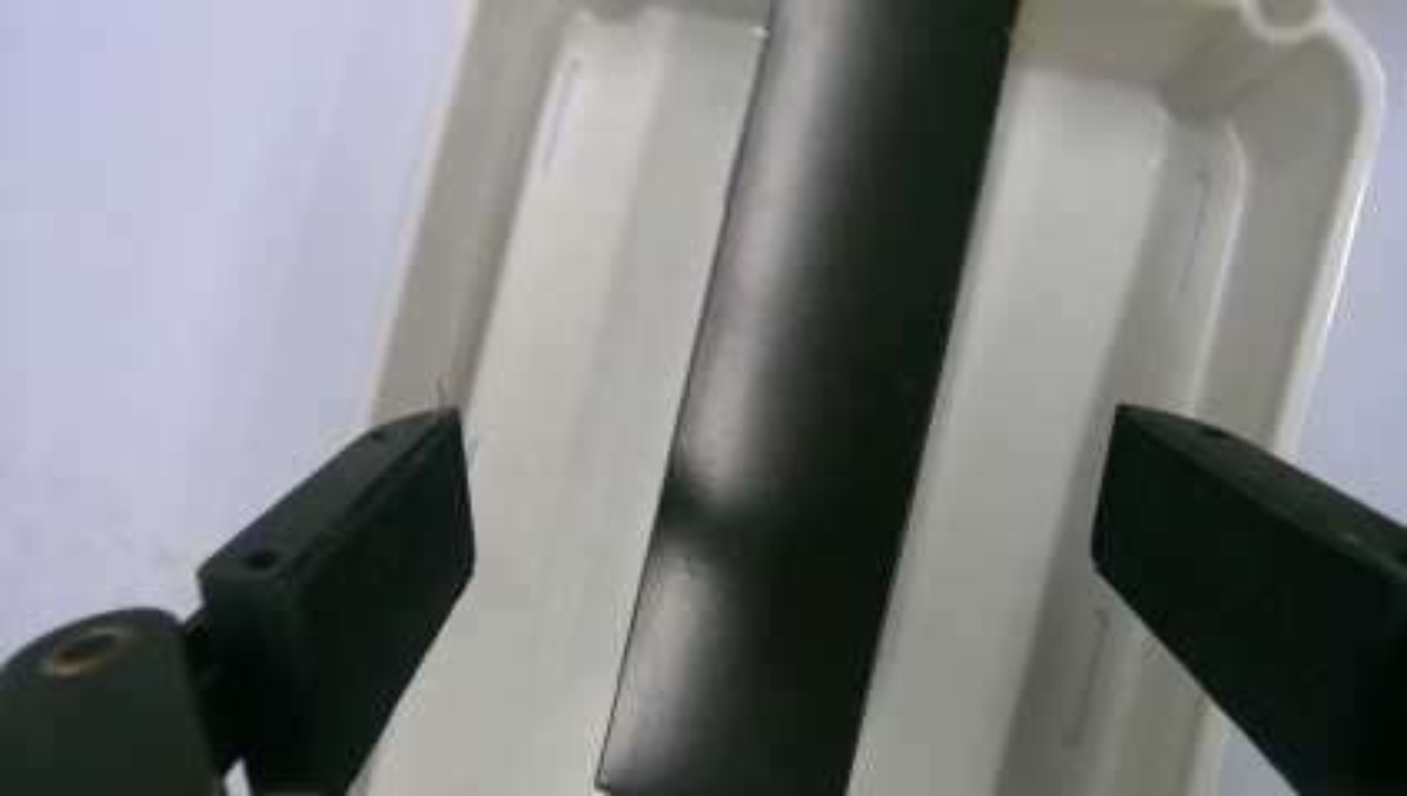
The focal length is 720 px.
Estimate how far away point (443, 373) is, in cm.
20.1
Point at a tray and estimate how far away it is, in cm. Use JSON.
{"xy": [499, 300], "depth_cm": 21.2}
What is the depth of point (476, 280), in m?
0.206
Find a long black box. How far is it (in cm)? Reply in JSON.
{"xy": [831, 379], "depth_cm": 14.0}
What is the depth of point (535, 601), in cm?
20.6
